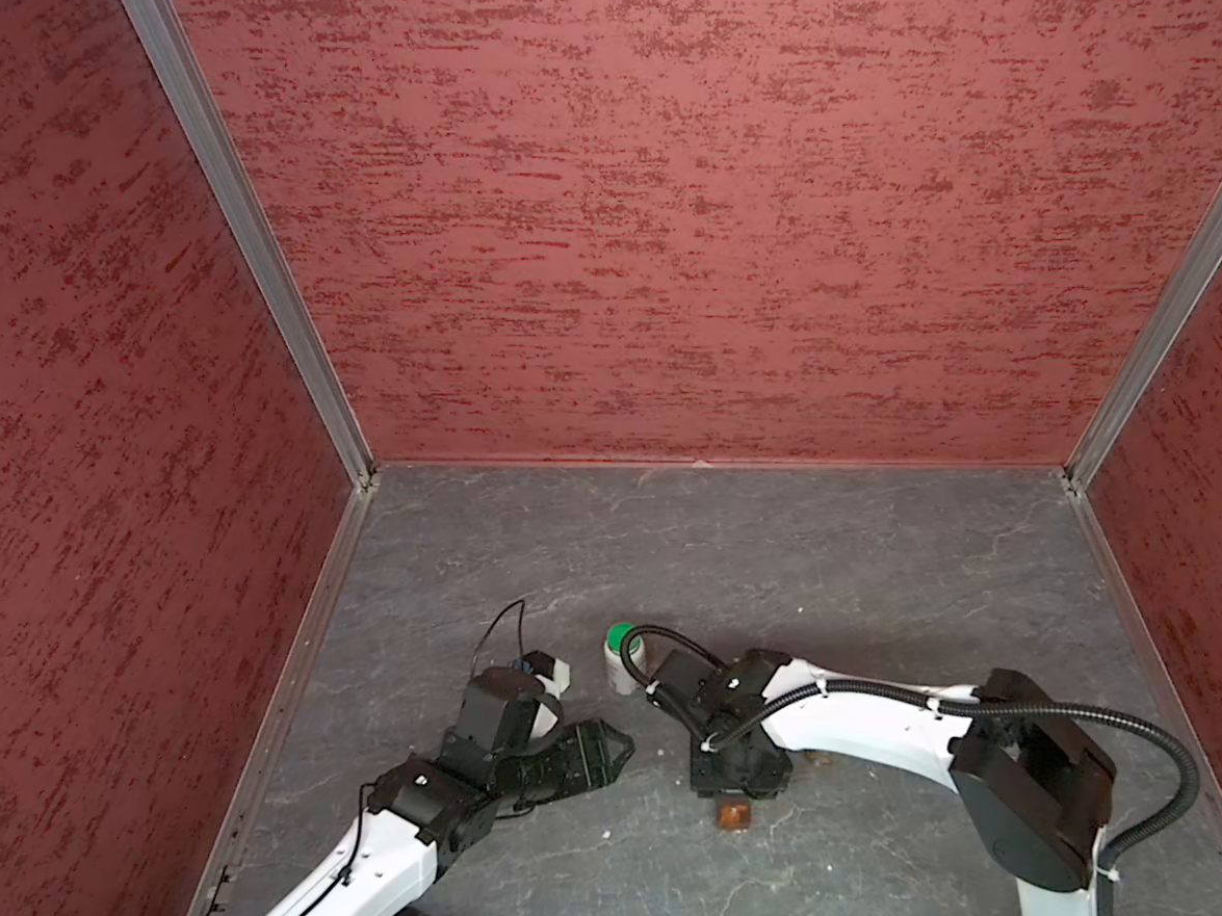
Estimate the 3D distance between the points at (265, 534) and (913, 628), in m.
0.891
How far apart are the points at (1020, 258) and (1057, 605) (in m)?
0.478
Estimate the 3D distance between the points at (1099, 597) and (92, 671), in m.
1.216
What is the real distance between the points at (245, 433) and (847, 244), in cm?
80.3
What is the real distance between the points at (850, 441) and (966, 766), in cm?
80.1
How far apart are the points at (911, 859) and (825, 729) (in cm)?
36.0
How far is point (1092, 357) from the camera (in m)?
1.108
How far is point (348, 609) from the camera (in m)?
1.070
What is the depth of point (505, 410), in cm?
118.7
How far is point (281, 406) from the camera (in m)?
1.052
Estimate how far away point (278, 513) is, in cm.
104.5
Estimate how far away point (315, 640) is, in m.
1.061
